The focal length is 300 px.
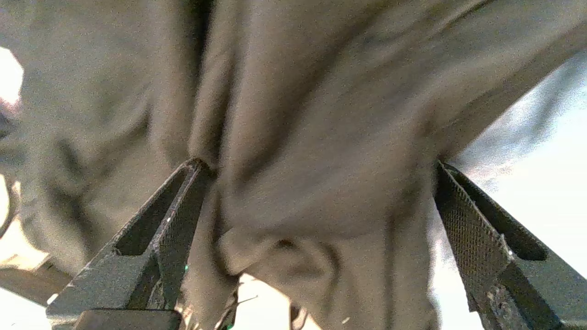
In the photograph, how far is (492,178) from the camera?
11.0 centimetres

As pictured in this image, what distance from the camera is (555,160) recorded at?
102 mm

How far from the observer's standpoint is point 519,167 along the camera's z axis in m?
0.105

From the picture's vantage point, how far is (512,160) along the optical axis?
0.347 feet

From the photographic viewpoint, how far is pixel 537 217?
0.108m

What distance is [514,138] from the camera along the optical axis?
10.5 centimetres

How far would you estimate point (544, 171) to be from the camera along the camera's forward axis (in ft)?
0.339
